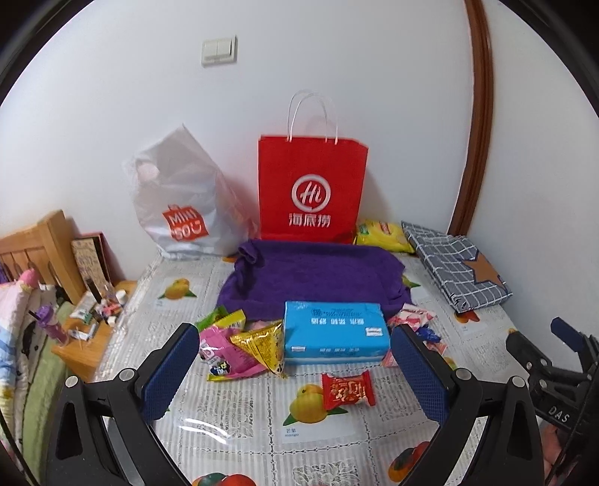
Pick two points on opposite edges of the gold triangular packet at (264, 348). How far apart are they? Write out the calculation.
True span ≈ 5.5 cm
Edge pixels: (240, 348), (284, 348)
Apparent span = 284 − 240 = 44 px
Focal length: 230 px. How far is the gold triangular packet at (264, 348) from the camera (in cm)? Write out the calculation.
Depth = focal length × true span ÷ apparent span = 230 × 5.5 ÷ 44 = 28.8 cm
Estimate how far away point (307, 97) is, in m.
0.464
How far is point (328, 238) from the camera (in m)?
0.545
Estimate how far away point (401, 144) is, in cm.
54.6
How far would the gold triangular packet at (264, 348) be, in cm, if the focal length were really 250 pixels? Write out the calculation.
Depth = focal length × true span ÷ apparent span = 250 × 5.5 ÷ 44 = 31.2 cm
